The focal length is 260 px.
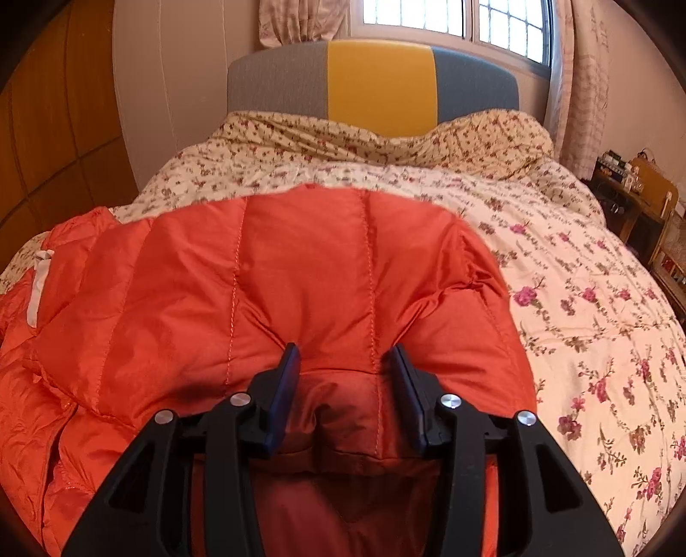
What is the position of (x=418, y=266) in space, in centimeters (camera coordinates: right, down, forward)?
(3.7, -1.1, 12.7)

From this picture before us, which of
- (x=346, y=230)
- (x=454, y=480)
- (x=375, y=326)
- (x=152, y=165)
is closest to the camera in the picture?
(x=454, y=480)

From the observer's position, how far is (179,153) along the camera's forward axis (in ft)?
2.072

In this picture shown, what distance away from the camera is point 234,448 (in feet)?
0.170

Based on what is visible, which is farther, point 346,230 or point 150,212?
point 150,212

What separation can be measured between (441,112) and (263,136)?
0.624m

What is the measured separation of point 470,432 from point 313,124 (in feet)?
2.899

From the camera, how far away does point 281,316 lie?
11.5 centimetres

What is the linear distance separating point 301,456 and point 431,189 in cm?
33.6

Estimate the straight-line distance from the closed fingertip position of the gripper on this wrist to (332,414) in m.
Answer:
0.043

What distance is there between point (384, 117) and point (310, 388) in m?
0.893

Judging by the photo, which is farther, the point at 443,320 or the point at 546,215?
the point at 546,215

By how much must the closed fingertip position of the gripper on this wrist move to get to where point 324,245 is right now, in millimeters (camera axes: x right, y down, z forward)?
(-10, -58, 4)

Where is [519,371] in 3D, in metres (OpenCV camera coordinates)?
(0.081, 0.039, 0.097)

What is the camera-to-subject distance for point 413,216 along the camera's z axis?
0.489 ft

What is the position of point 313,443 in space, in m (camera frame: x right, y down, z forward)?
(-0.011, 0.058, 0.085)

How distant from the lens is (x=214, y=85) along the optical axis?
884 mm

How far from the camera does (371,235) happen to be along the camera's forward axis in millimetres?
138

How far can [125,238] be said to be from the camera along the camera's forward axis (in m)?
0.129

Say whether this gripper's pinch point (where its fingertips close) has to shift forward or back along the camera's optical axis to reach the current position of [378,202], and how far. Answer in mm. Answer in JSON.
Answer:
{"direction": "forward", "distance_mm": 26}

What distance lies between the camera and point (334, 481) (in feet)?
0.278

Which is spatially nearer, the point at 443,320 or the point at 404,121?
the point at 443,320

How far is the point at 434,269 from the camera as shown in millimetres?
128

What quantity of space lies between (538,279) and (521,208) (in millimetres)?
161

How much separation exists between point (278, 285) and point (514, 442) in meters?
0.114

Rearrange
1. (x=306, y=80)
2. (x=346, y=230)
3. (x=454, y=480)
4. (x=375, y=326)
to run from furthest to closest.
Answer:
1. (x=306, y=80)
2. (x=346, y=230)
3. (x=375, y=326)
4. (x=454, y=480)

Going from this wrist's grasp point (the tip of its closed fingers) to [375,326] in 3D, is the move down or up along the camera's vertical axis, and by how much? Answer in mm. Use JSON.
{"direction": "up", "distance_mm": 20}
